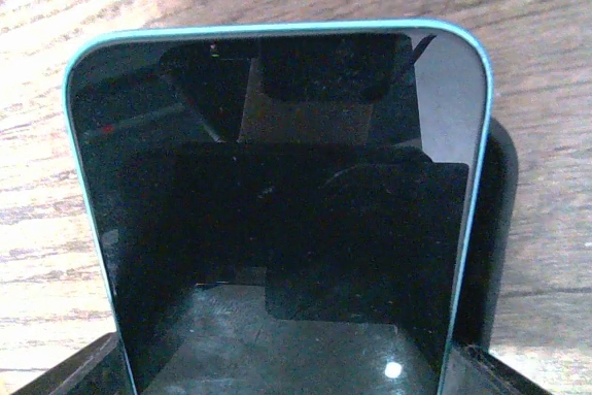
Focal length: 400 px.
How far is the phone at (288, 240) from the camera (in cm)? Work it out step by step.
True size ≈ 7.0 cm
Edge pixels: (96, 242), (468, 239)
Size in pixels = √((468 − 96)² + (242 − 239)²) = 372 px
Distance from the camera = focal length × true size ÷ size in pixels = 400 × 7.0 ÷ 372 = 7.5 cm
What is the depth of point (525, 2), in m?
0.07
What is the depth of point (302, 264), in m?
0.08
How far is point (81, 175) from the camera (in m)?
0.07
